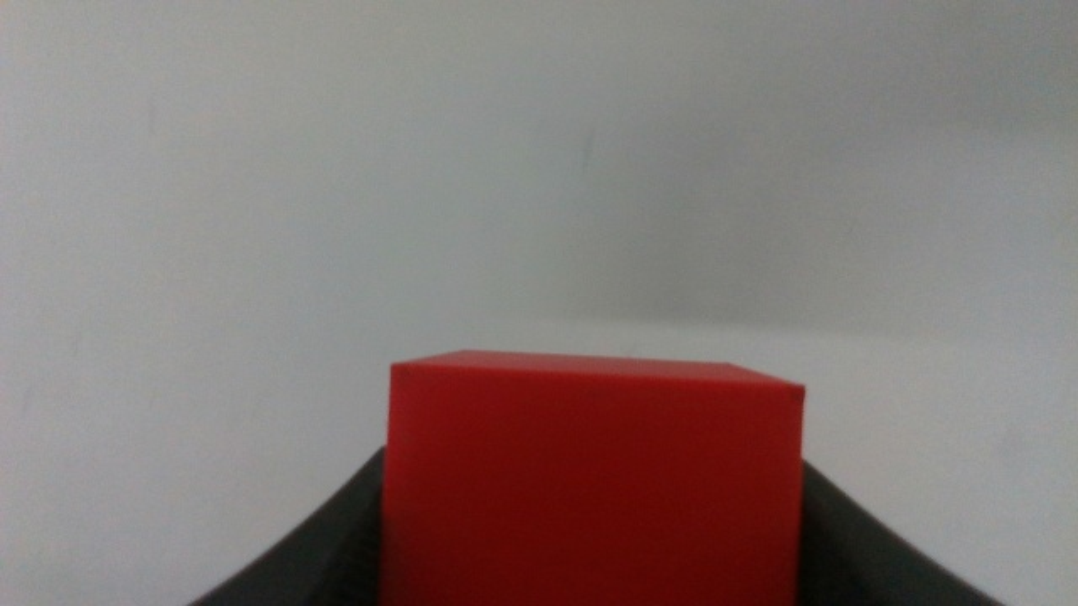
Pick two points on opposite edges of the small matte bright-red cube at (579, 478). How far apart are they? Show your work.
Physical span ≈ 5.3 cm
Edge pixels: (384, 478), (800, 478)
Span in pixels = 800 - 384 = 416 px
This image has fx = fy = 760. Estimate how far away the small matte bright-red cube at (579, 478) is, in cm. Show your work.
Distance from the camera = focal length * physical span / span in pixels = 760 * 5.3 / 416 = 9.7 cm
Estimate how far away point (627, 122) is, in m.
0.205
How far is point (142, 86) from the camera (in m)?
0.207
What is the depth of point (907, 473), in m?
0.204
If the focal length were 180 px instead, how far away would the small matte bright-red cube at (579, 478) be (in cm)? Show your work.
Distance from the camera = focal length * physical span / span in pixels = 180 * 5.3 / 416 = 2.3 cm
